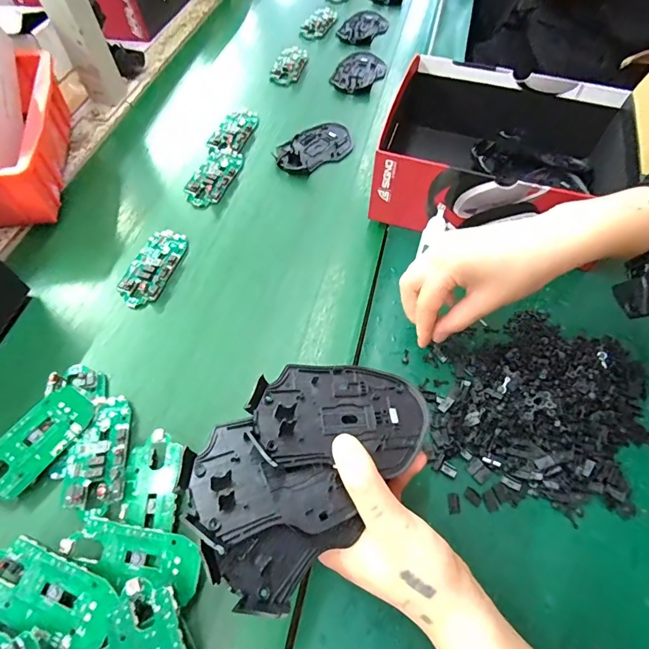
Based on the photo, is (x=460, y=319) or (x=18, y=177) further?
(x=18, y=177)

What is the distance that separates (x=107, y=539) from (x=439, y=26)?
88.1 cm

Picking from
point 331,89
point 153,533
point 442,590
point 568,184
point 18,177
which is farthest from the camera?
point 331,89

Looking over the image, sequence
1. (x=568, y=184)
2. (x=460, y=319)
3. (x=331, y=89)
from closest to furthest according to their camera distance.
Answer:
(x=460, y=319)
(x=568, y=184)
(x=331, y=89)

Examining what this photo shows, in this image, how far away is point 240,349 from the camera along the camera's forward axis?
395 mm

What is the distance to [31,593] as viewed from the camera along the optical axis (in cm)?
28.0

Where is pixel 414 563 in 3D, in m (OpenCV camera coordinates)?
(0.049, 0.130, 0.227)

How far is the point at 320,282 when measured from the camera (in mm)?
432

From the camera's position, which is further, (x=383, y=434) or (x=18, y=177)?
(x=18, y=177)

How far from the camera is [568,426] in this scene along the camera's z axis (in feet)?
1.107

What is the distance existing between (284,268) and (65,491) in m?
0.268

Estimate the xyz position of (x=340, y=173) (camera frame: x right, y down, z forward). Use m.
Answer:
(0.021, -0.190, 0.527)

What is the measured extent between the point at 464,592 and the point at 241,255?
348 millimetres

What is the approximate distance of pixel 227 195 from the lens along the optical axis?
0.509 meters

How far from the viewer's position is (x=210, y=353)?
1.294ft

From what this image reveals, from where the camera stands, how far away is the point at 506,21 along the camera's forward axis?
951 mm

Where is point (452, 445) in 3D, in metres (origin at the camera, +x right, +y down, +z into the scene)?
(0.101, 0.095, 0.328)

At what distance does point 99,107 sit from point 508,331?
61.7 centimetres

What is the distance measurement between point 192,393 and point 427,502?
218 millimetres

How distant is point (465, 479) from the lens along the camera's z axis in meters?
0.323

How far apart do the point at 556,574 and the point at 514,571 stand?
0.096ft

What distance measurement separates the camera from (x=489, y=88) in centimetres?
49.0
